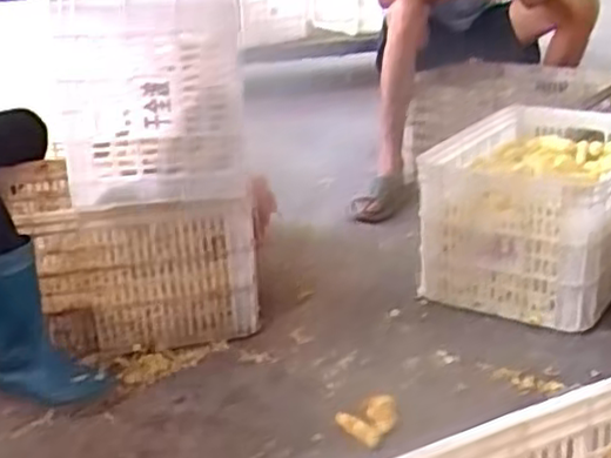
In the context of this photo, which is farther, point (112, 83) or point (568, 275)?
point (568, 275)

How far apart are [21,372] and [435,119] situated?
4.075ft

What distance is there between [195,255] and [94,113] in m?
0.312

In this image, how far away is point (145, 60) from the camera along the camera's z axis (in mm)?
1257

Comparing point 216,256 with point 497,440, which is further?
point 216,256

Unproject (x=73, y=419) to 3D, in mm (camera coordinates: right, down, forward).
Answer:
(-362, 298, 1314)

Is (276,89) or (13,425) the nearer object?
(13,425)

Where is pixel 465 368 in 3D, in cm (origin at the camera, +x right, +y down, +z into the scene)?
(27.0, 23.5, 143.0)

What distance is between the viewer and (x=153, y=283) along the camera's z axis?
4.882ft

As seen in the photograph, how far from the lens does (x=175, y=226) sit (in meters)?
1.473

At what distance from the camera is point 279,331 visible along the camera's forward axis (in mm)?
1577

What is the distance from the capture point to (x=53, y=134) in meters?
1.723

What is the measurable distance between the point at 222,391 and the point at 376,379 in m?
0.263

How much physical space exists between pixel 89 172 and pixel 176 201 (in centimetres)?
15.3

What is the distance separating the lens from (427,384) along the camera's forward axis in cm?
140.7

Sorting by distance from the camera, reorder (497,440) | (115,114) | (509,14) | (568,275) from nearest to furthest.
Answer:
(497,440), (115,114), (568,275), (509,14)

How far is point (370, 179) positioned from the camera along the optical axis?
229.0 centimetres

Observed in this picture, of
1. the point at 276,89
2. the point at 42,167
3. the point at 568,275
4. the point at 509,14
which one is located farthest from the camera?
the point at 276,89

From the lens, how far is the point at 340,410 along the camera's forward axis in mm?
1301

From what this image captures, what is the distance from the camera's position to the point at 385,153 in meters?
2.285

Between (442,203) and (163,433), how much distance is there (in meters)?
0.668

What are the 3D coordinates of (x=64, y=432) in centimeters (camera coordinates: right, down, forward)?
(-36.8, 31.1, 128.3)

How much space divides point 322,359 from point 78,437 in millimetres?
434
